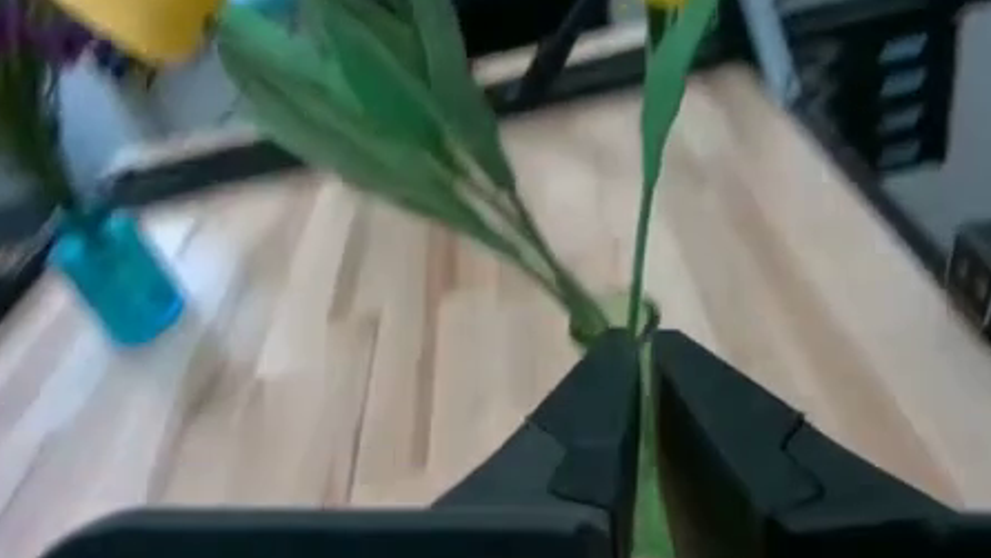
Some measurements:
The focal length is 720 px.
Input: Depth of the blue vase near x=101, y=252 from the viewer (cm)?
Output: The depth is 53.6 centimeters.
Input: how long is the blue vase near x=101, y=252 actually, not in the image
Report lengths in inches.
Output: Looks like 4.4 inches.
